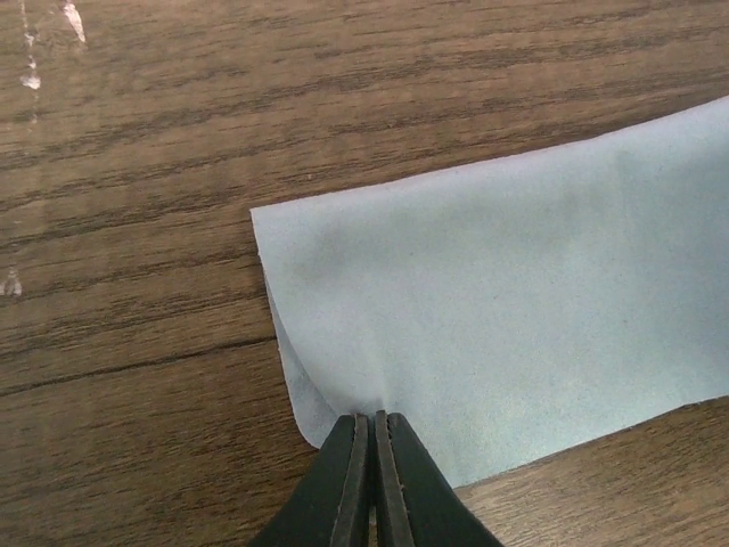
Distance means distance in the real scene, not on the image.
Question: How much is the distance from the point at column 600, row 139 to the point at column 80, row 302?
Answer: 0.129 m.

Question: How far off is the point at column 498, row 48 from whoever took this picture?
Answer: 0.119 m.

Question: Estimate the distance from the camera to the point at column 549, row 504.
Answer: 0.102 m.

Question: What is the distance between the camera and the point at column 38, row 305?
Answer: 0.094 m.

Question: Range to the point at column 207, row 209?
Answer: 0.102 m.

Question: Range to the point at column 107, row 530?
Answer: 0.089 m.

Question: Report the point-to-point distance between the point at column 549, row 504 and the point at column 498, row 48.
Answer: 0.115 m.

